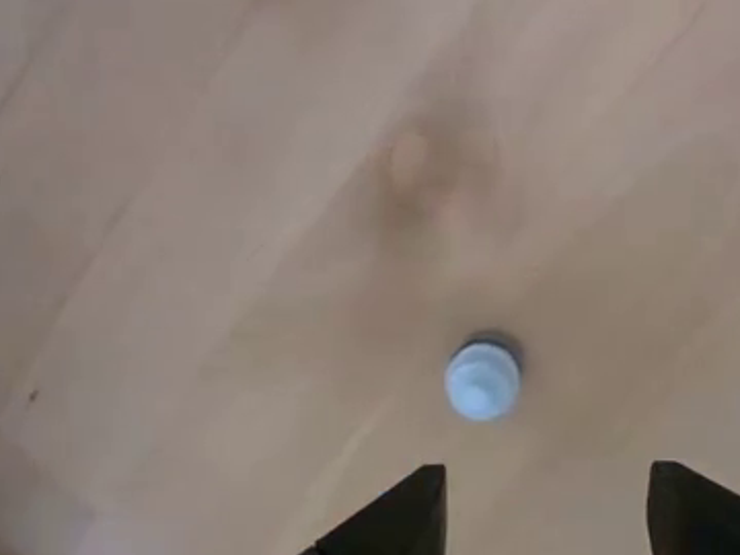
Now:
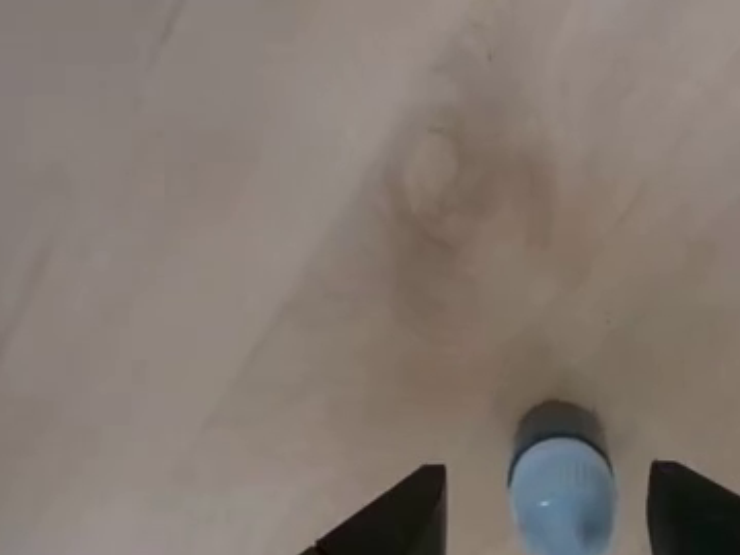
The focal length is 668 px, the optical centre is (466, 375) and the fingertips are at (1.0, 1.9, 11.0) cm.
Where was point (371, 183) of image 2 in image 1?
[365, 166]
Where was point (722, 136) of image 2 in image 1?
[615, 145]
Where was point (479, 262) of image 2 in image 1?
[441, 226]
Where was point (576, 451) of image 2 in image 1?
[497, 356]
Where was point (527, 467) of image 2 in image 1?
[462, 367]
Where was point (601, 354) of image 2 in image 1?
[524, 297]
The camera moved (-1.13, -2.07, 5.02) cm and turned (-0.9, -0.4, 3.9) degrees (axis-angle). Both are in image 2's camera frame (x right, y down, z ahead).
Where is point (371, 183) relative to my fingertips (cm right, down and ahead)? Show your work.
In image 1: (365, 166)
Lens distortion: small, but there's too little parallax to triangulate reliably
Estimated depth ≈ 12.9 cm
Right of the camera = (x - centre x) · depth / focal length = (371 - 466) · 12.9 / 668 = -1.8 cm
Down from the camera = (y - centre y) · depth / focal length = (183 - 375) · 12.9 / 668 = -3.7 cm
From the fingertips = (right, down, depth) - fingertips = (-1.8, -3.7, 12.9) - (1.0, 1.9, 11.0) = (-2.8, -5.6, 1.9) cm
Between the fingers? no
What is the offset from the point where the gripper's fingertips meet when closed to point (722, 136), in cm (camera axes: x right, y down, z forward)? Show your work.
In image 1: (615, 145)
Lens distortion: small
Without the rotation = (615, 145) rotated by (0.9, 0.4, -3.9) degrees = (604, 123)
Parallax in x = 604 - 722 = -118 px
Pixels from centre = 604 - 466 = 138 px
Depth = (focal length · move right - pixels from centre · move ahead) / parallax = (668 · (-1.13) - 138 · 5.02) / (-118) = (-754.84 - 692.76) / (-118) = -1447.6 / (-118) = 12.3 cm
Right of the camera = (x - centre x) · depth / focal length = (722 - 466) · 12.3 / 668 = 4.7 cm
Down from the camera = (y - centre y) · depth / focal length = (136 - 375) · 12.3 / 668 = -4.4 cm
From the fingertips = (right, down, depth) - fingertips = (4.7, -4.4, 12.3) - (1.0, 1.9, 11.0) = (3.7, -6.3, 1.3) cm
Between the fingers? no
